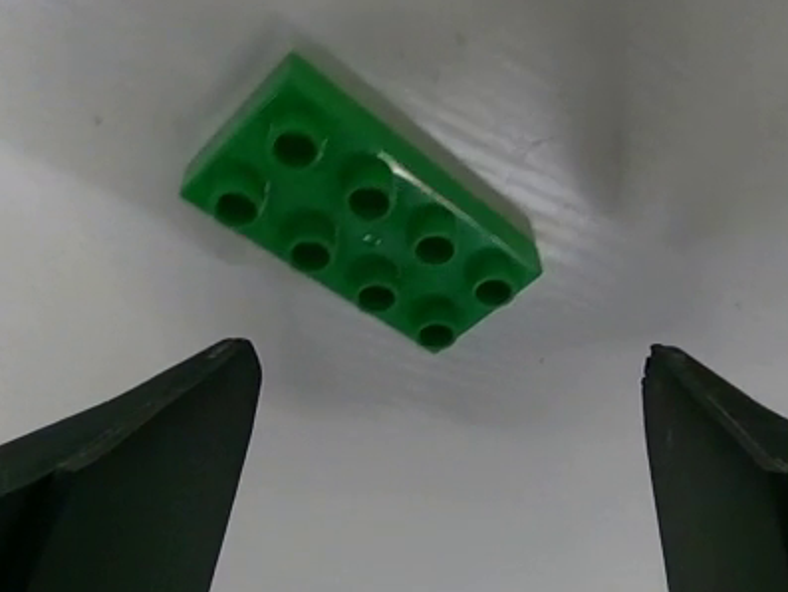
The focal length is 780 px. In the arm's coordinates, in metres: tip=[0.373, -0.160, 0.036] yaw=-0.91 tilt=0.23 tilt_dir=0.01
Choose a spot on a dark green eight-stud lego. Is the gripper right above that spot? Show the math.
Dark green eight-stud lego: pixel (360, 207)
Going straight down, the gripper lands at: (431, 322)
Error right in the picture ≈ -0.012 m
Error up in the picture ≈ 0.028 m
Picture right, in the arm's axes = (cos(yaw), sin(yaw)) = (cos(-0.91), sin(-0.91)) = (0.614, -0.790)
Picture up, in the arm's axes = (-sin(yaw), cos(yaw)) = (0.790, 0.614)
Move = error right × picture right + error up × picture up = -0.012 × (0.614, -0.790) + 0.028 × (0.790, 0.614) = (0.015, 0.027) m
New position = tip + move = (0.373, -0.160) + (0.015, 0.027) = (0.388, -0.133) m
Length of the move = √(0.015² + 0.027²) = 0.031 m
Lined up (within 0.02 m)? 0.031 ≥ 0.02, so no
